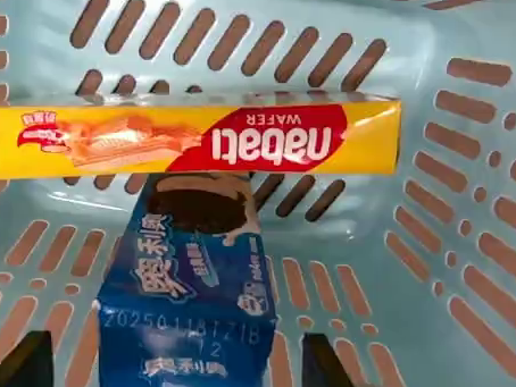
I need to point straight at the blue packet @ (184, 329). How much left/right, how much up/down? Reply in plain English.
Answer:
Adjust 0.2 cm right and 1.0 cm up.
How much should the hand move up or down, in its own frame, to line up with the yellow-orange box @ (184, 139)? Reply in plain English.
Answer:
Moving 7.1 cm up aligns it.
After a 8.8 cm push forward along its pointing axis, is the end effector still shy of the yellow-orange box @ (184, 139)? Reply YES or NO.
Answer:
NO.
